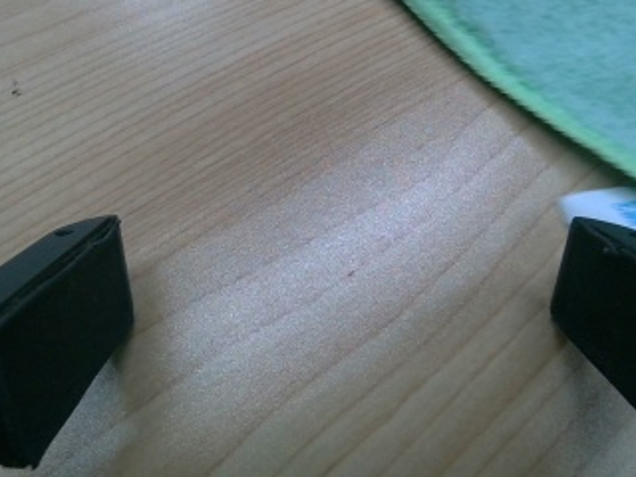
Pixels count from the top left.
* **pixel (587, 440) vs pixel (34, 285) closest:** Pixel (34, 285)
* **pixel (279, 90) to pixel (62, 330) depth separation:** 0.055 meters
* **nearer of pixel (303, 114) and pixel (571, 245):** Pixel (571, 245)
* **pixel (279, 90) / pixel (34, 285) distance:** 0.081 meters
